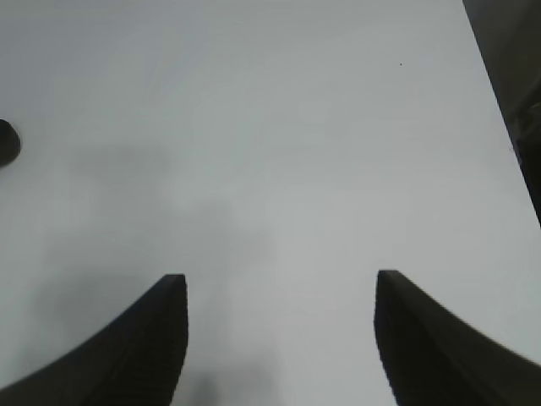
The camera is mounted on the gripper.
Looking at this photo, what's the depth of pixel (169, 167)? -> 40.7 cm, roughly.
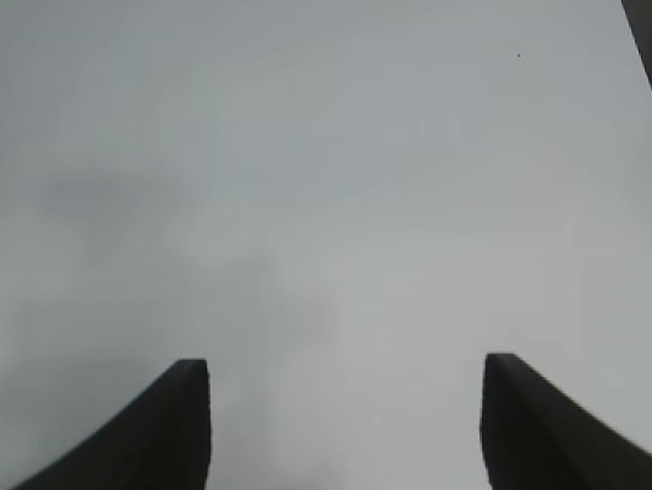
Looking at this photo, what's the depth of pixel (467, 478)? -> 32.7 cm, roughly.
